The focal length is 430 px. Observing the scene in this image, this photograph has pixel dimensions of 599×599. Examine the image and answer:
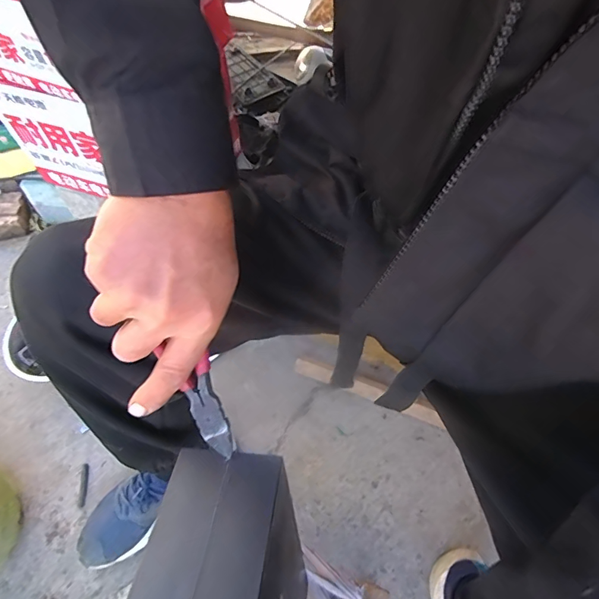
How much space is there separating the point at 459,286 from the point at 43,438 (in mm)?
813

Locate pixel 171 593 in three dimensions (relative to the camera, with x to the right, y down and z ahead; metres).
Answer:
(-0.069, 0.159, 0.233)

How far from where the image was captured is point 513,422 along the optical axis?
35.5cm

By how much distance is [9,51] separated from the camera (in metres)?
0.548

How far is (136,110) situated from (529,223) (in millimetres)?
196

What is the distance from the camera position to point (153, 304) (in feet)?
0.785

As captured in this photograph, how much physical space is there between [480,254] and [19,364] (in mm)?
849

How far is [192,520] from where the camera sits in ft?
0.855

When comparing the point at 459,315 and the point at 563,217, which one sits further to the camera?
the point at 459,315

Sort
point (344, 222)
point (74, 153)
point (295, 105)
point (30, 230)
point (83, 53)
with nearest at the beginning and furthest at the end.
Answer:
point (83, 53) → point (344, 222) → point (295, 105) → point (74, 153) → point (30, 230)

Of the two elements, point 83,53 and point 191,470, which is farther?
point 191,470

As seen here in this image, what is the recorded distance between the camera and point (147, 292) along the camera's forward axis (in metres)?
0.239

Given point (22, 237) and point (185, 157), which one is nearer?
point (185, 157)

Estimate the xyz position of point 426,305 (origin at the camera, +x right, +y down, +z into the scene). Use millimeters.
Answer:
(71, 3, 242)

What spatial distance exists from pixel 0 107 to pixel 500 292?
75.7cm

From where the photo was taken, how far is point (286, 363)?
842mm

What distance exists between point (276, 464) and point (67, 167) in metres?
0.652

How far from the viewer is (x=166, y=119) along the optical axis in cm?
22.4

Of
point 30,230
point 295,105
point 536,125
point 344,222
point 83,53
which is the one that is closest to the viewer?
point 536,125

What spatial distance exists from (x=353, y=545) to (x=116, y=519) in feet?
1.200

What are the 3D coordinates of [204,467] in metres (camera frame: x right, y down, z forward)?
(-0.063, 0.112, 0.287)

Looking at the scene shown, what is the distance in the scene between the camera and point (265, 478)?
0.279 m

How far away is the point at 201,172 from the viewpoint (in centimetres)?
24.0
